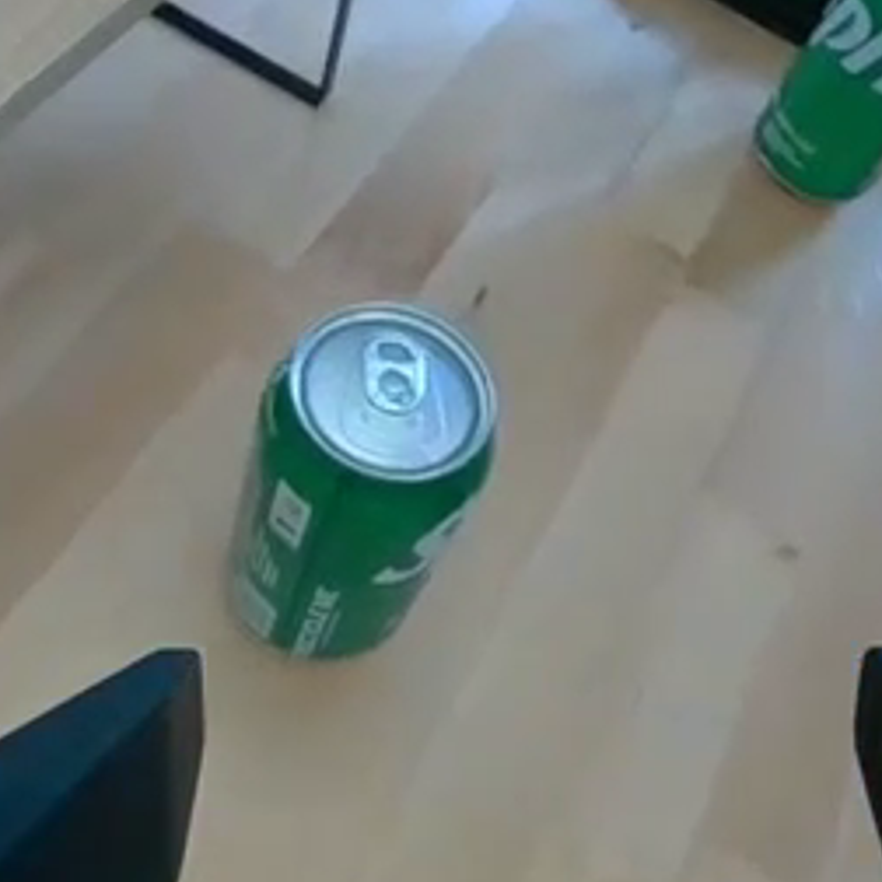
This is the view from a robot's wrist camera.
What's the minimum gripper opening that fits around the green can at column 358, row 488, in millimeters?

The green can at column 358, row 488: about 58 mm.

